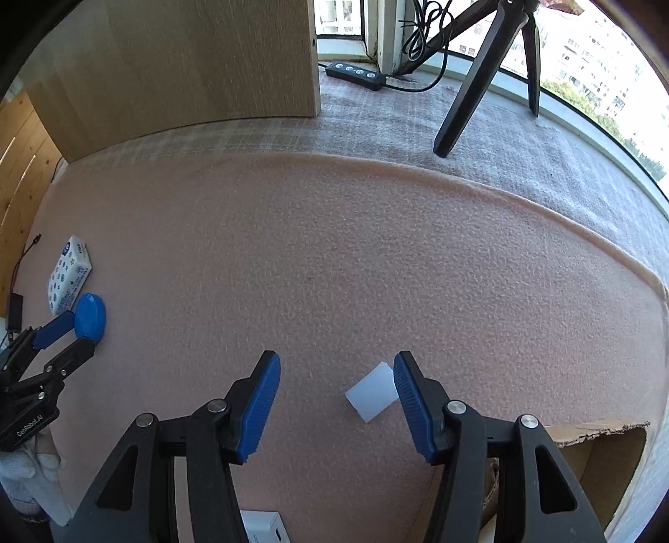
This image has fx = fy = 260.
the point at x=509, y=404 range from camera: 0.13 m
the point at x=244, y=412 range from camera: 0.07 m
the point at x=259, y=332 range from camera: 0.15 m
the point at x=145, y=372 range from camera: 0.15 m
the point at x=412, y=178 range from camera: 0.17 m
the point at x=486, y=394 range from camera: 0.13 m
